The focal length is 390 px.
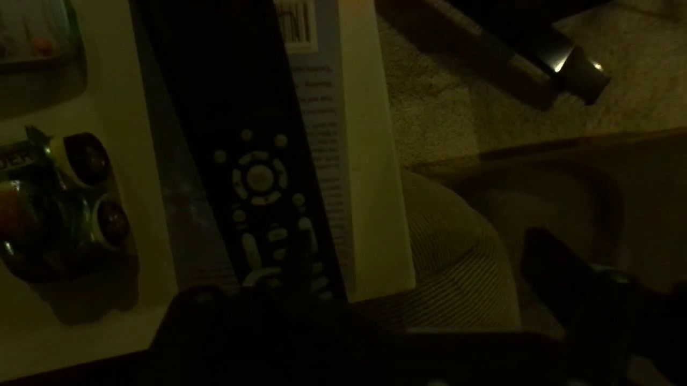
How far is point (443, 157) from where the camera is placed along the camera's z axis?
100.4 centimetres

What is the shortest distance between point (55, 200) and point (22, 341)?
12.7cm

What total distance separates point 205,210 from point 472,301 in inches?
11.97

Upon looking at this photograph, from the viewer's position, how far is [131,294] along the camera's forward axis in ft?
0.855

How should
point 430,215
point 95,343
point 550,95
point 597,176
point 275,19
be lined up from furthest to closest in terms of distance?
point 550,95
point 597,176
point 430,215
point 95,343
point 275,19

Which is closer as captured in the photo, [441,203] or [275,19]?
[275,19]

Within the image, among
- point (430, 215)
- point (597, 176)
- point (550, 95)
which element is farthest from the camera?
point (550, 95)

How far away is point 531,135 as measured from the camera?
3.315 ft

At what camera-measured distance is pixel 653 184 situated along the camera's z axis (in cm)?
64.9

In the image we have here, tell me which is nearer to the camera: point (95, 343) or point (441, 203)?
point (95, 343)

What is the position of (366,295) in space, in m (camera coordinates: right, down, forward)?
(0.014, 0.068, 0.268)

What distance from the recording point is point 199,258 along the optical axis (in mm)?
223

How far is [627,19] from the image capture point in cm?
98.1

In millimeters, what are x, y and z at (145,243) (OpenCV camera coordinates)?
(-129, 31, 253)

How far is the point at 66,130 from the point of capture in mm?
236

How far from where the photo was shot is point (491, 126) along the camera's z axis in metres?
0.997

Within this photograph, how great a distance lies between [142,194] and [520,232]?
0.570 m

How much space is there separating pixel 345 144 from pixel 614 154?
2.123ft

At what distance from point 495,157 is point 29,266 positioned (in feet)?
3.227

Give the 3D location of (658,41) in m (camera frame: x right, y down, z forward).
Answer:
(0.795, -0.392, 1.001)

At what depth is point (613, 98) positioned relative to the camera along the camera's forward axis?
1.015 m

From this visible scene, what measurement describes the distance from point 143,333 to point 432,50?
88.5 centimetres

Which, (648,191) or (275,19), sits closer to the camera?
(275,19)
